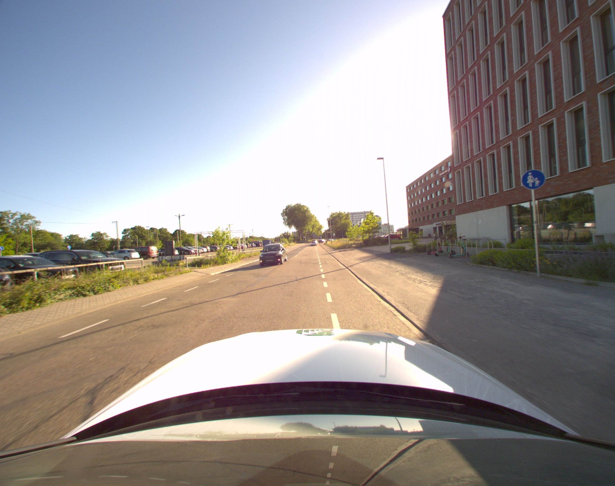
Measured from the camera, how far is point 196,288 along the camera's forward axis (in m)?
8.21

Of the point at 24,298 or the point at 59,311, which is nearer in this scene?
the point at 59,311

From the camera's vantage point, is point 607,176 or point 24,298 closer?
point 24,298

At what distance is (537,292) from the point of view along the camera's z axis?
530 cm

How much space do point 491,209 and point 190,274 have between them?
20.8 metres

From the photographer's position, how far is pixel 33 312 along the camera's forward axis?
6.03 m

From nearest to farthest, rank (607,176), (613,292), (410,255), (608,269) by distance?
(613,292)
(608,269)
(607,176)
(410,255)

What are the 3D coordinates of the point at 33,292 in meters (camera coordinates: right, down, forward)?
(-8.35, 1.50, 6.91)

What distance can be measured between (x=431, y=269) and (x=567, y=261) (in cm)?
375

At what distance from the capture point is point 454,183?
21.0m

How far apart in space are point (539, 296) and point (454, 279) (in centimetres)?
236

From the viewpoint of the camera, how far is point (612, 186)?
9.65 m

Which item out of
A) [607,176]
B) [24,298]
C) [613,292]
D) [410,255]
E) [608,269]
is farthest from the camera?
[410,255]

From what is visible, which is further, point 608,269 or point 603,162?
point 603,162

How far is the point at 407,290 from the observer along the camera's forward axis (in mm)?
6500

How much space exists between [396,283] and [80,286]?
36.1 feet

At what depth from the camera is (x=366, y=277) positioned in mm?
9182

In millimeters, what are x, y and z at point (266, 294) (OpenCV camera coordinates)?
(-1297, 1491, 6588)

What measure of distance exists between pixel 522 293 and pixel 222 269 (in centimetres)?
1501

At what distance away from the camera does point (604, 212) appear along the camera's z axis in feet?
32.7

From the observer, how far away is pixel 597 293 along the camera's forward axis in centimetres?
484

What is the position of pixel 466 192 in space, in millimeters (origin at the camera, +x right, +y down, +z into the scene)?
(13126, -4149, 19558)

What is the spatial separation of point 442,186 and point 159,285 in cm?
6945
